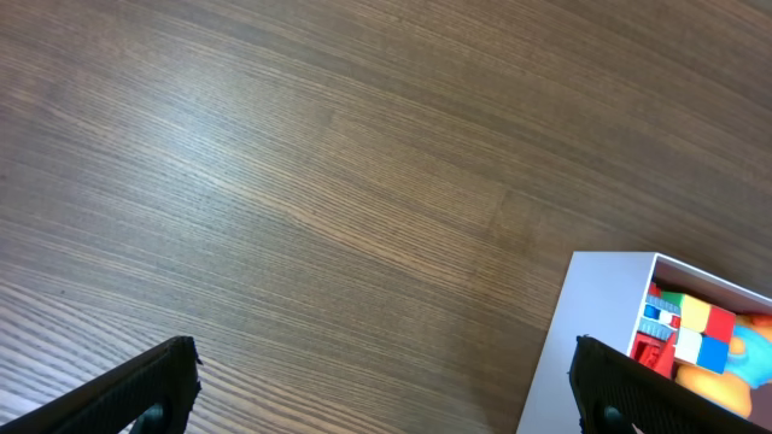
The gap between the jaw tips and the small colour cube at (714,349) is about 33.6 cm.
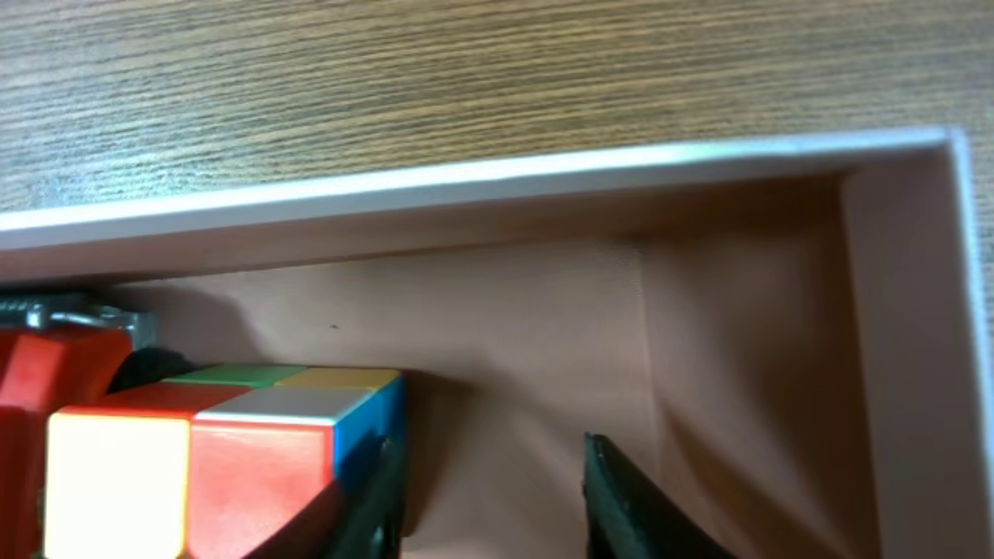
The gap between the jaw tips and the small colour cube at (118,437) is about 6.5 cm.
